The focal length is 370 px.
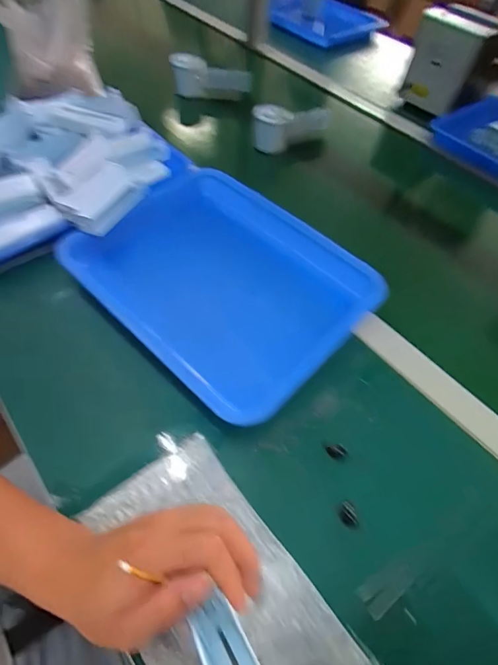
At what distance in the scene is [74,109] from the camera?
52.7 cm

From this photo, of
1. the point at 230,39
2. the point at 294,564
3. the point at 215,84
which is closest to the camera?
the point at 294,564

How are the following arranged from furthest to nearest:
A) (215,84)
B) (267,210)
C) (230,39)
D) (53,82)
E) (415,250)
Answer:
(230,39) → (415,250) → (215,84) → (53,82) → (267,210)

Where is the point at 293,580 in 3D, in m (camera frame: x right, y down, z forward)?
(0.035, 0.197, 0.294)

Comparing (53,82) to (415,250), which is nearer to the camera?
(53,82)

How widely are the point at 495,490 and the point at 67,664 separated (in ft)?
1.43

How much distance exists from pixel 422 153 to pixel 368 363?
0.64 m

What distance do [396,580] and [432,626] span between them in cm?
3.6

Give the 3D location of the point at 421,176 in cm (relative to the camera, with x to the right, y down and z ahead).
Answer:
(41.6, -37.6, 89.5)

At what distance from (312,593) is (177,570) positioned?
0.421ft

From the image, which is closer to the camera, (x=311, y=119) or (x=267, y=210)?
(x=267, y=210)

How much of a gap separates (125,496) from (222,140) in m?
0.79

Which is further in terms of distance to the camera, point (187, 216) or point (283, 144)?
point (283, 144)

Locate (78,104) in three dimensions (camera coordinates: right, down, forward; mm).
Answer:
(-246, -329, 535)

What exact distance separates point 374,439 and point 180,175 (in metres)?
0.44

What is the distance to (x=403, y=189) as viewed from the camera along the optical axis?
93.6 cm

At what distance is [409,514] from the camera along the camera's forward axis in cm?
33.4

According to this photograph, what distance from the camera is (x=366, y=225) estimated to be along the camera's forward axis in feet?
3.29

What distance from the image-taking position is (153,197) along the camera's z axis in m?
0.51

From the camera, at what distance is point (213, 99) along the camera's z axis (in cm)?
78.8

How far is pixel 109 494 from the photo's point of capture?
0.33 metres

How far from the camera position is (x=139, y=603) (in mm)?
222

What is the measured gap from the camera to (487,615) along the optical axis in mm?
287
